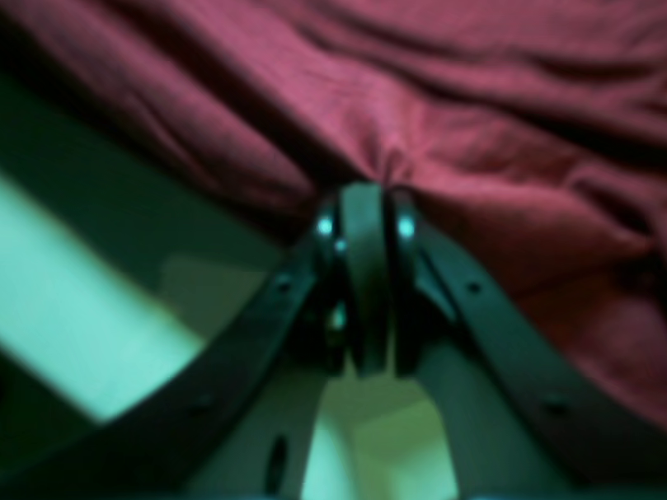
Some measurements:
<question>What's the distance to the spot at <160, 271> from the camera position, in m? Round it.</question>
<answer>Roughly 0.20 m</answer>
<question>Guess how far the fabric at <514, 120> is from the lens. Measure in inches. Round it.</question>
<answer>Roughly 8 in</answer>
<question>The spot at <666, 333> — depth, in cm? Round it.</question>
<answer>Roughly 17 cm</answer>
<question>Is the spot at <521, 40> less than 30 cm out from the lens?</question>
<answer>Yes</answer>
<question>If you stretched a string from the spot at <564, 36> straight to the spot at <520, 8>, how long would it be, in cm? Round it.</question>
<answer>Roughly 3 cm</answer>
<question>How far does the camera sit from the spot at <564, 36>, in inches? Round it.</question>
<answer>Roughly 8 in</answer>
